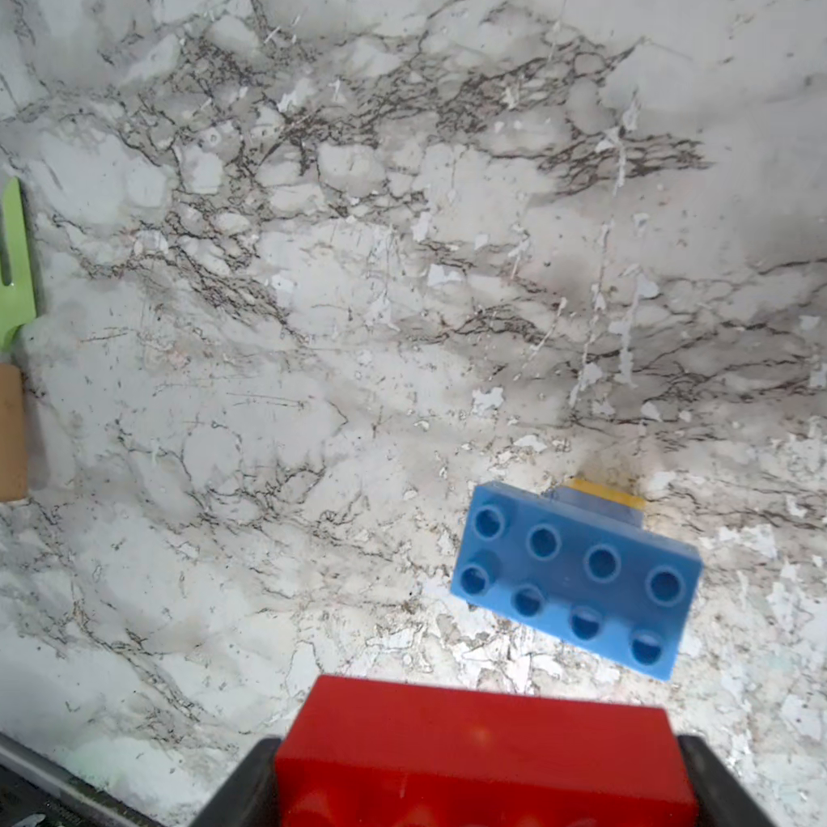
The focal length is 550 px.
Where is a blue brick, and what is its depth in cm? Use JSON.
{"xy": [559, 566], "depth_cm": 14.8}
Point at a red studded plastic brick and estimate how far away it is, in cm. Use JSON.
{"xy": [489, 816], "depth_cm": 7.7}
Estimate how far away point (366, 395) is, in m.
0.275
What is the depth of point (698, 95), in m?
0.221
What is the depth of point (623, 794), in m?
0.076
